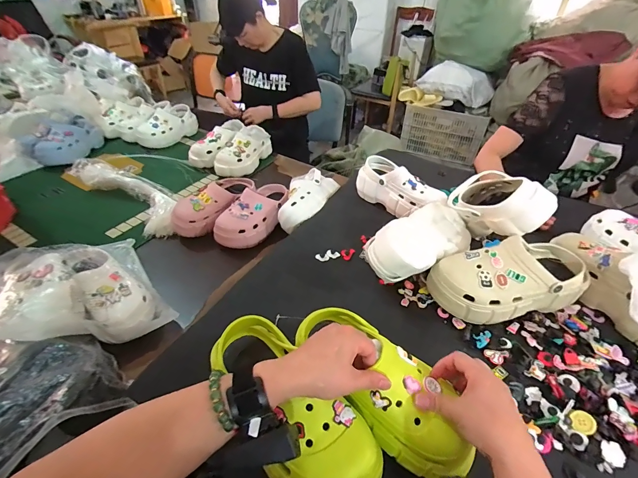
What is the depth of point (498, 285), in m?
0.52
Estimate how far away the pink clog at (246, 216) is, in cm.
90.7
